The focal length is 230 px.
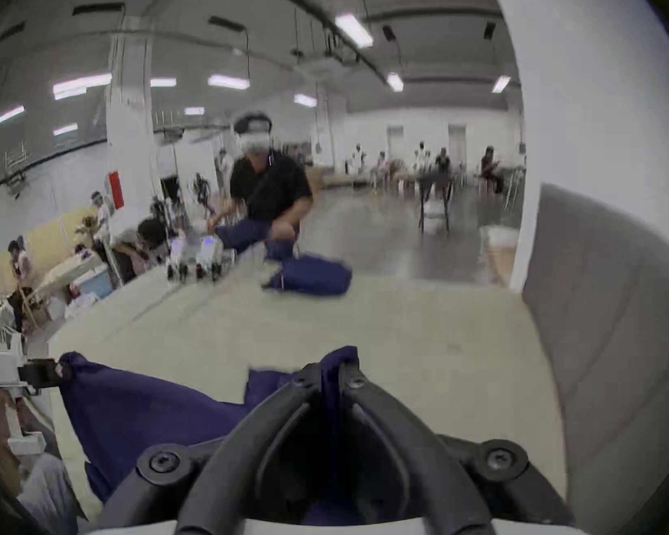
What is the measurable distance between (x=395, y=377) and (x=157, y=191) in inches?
196.78

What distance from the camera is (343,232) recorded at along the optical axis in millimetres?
3127

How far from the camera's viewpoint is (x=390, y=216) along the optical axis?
376.5 centimetres

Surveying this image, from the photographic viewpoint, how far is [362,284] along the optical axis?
0.842 metres

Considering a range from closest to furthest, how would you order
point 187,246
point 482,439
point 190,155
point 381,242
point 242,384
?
point 482,439 < point 242,384 < point 187,246 < point 381,242 < point 190,155

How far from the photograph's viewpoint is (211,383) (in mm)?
465

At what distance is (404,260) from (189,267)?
1.772 meters

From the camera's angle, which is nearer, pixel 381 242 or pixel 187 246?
pixel 187 246

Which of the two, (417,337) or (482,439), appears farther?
(417,337)

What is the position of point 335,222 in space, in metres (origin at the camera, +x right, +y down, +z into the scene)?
(0.014, -0.725, 3.656)

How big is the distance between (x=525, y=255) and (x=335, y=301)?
37.12 inches

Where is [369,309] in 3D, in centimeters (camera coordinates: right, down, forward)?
(10.7, 13.0, 70.1)

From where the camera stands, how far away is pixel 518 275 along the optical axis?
94.3cm

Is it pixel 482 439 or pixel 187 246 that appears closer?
pixel 482 439

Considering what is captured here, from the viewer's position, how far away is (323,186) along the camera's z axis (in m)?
7.991

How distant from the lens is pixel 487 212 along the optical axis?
3782mm

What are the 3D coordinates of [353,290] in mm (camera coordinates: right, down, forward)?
(66, 81, 811)

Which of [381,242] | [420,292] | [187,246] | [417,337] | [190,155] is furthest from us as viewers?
[190,155]

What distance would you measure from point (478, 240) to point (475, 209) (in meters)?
2.060

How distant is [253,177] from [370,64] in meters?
6.166

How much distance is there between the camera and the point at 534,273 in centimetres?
54.4

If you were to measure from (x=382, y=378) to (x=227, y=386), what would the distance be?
14.09 inches

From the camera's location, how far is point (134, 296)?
0.913 meters
